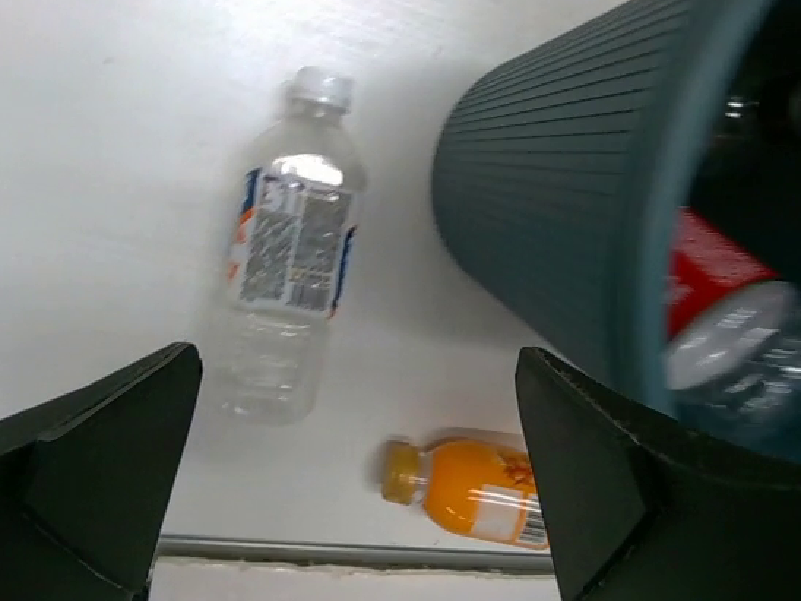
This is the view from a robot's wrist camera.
How far forward along the gripper's axis does the bottle at x=475, y=486 sit relative to the gripper's fingertips (centimetres)? Just the number.
6.0
Determine the left-right offset of the bottle at x=475, y=486 from the fingertips. (in centimetres) Just the number. Positive means right.
7.2
